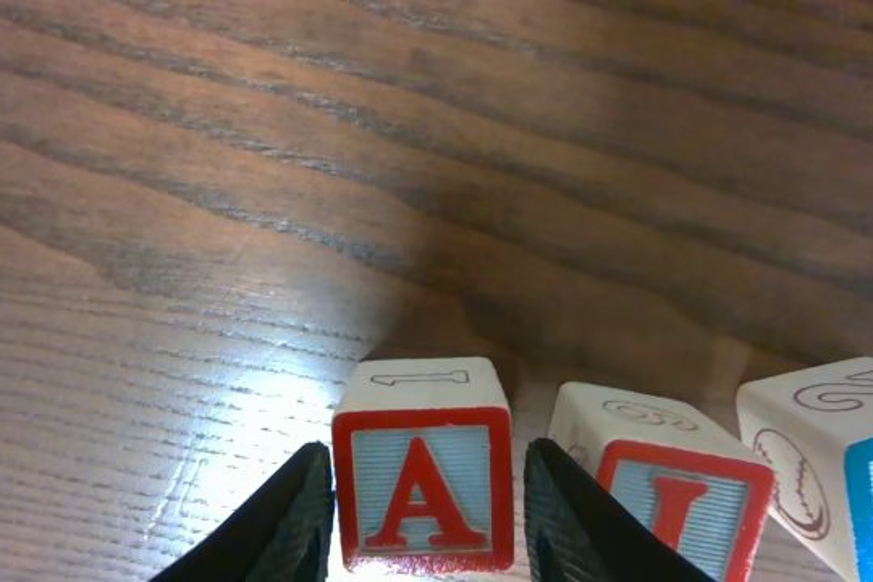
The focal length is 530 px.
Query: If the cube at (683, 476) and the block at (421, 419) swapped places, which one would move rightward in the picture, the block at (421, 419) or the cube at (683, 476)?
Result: the block
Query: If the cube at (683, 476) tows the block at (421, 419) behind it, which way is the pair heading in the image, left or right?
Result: right
